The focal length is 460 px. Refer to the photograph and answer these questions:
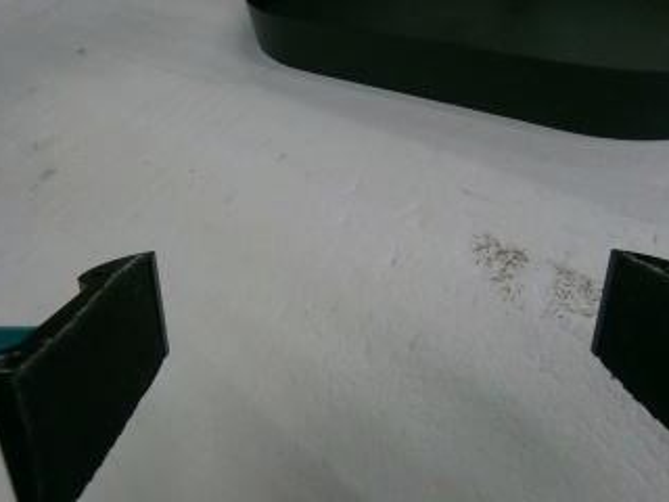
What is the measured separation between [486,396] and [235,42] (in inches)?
10.31

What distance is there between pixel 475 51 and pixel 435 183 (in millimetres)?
60

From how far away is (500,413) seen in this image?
12.4 cm

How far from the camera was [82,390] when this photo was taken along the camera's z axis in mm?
66

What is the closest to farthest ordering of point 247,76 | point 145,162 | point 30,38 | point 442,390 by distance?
point 442,390 → point 145,162 → point 247,76 → point 30,38

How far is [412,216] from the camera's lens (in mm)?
173

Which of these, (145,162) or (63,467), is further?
(145,162)

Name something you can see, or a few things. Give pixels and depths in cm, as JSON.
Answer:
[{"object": "white mat", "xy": [306, 260], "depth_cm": 16.8}]

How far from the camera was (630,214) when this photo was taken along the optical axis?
0.514 ft

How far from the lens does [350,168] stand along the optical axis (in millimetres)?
196

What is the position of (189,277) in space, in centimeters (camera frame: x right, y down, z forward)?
(-5.5, 1.0, 17.3)

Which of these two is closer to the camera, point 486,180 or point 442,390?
point 442,390

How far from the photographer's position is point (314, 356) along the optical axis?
143mm

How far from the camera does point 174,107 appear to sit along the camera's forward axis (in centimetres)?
25.2

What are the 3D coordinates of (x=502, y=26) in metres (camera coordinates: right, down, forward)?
(0.093, -0.124, 0.250)

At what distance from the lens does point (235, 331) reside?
154mm

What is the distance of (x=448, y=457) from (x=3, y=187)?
0.25 metres

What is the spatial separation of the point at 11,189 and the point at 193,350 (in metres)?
0.15
